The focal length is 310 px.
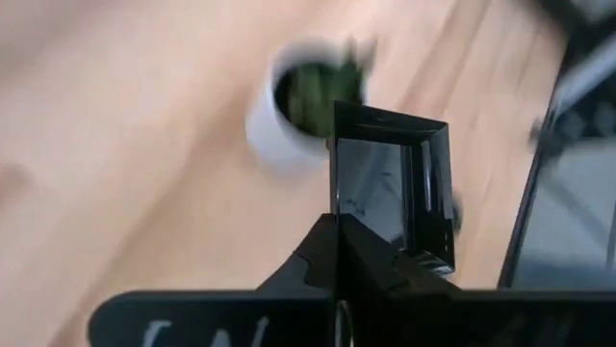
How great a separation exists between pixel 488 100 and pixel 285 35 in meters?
0.263

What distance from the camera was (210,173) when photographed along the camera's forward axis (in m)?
0.239

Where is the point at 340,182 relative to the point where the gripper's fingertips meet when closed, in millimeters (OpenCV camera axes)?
(1, -17, 7)

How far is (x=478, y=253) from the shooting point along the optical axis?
0.336 m

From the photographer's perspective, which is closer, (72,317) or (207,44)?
(72,317)

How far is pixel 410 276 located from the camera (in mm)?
64

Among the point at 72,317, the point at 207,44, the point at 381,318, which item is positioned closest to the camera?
the point at 381,318

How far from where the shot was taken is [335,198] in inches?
4.27

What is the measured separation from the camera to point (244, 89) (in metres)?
0.261

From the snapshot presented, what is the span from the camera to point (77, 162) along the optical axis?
0.207 m

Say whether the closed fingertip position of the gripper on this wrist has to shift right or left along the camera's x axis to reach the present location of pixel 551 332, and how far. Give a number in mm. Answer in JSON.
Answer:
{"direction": "right", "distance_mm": 18}

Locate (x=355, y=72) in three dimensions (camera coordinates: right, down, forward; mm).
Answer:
(28, -65, 194)

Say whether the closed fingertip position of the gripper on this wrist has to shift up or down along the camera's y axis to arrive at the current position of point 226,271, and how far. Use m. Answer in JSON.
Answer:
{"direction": "down", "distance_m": 0.052}

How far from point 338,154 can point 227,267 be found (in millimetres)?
157

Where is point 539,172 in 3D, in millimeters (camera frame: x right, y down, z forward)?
(297, -6, 399)

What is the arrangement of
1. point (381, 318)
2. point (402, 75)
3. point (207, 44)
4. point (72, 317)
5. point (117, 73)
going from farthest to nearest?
point (402, 75), point (207, 44), point (117, 73), point (72, 317), point (381, 318)

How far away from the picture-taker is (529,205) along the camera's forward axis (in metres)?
0.381

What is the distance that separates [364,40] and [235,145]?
0.578 feet

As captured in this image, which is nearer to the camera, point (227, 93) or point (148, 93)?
point (148, 93)

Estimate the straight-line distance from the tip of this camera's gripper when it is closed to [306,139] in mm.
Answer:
96

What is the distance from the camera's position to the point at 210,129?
9.63 inches

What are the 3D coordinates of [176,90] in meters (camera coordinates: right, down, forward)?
(-0.103, -0.067, 0.239)

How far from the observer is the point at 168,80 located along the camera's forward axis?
0.238 metres

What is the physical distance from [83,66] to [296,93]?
15.5 cm

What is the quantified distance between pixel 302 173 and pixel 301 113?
3.28 inches

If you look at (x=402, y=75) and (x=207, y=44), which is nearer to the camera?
(x=207, y=44)

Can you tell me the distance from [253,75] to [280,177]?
0.090 metres
